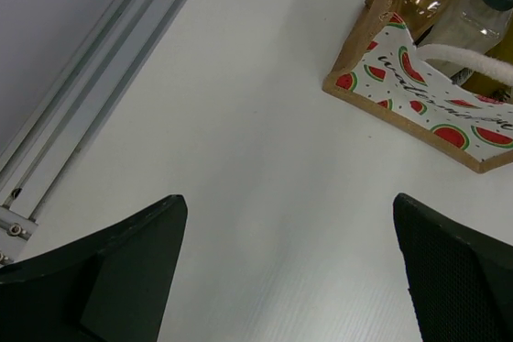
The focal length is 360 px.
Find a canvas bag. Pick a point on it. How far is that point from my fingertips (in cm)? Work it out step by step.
Where the fingertips would meet: at (286, 203), depth: about 14.9 cm
Canvas bag: at (380, 74), depth: about 38.5 cm
Forward = object depth - fingertip depth = 38.5 - 14.9 = 23.6 cm
Right of the fingertips: about 10.3 cm
Down from the fingertips: about -10.8 cm
Distance = sqrt(forward^2 + right^2 + down^2) = sqrt(23.6^2 + 10.3^2 + (-10.8)^2) = 27.9 cm
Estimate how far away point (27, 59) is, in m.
0.37
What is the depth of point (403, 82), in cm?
36.5
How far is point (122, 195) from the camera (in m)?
0.37
